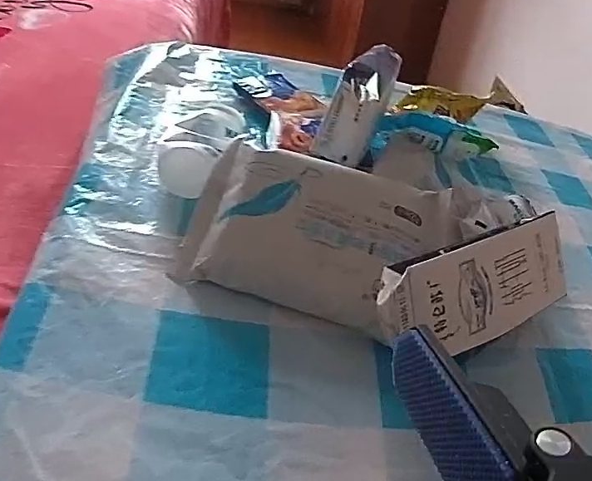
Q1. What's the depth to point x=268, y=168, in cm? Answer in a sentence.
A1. The depth of point x=268, y=168 is 28.1 centimetres.

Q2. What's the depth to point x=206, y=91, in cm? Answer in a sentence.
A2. The depth of point x=206, y=91 is 43.8 centimetres.

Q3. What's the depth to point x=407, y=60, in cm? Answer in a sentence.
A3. The depth of point x=407, y=60 is 177.4 centimetres.

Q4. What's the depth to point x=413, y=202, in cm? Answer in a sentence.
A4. The depth of point x=413, y=202 is 28.9 centimetres.

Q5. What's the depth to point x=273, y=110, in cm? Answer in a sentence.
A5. The depth of point x=273, y=110 is 40.9 centimetres.

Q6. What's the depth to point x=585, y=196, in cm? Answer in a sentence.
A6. The depth of point x=585, y=196 is 46.5 centimetres.

